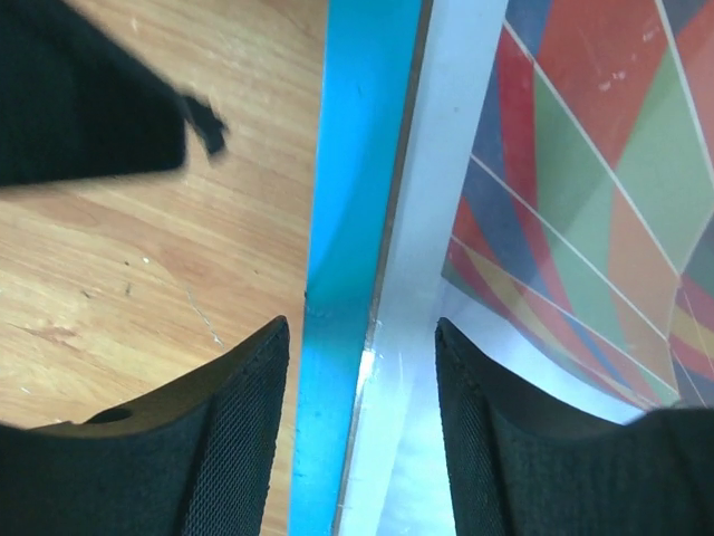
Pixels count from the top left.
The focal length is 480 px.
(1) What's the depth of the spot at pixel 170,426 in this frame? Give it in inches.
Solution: about 2.7 in
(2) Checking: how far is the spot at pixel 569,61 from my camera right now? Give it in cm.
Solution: about 11.1 cm
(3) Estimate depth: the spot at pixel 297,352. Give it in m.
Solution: about 0.187 m
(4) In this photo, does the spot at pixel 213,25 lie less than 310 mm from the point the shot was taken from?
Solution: yes
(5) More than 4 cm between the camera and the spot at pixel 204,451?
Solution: yes
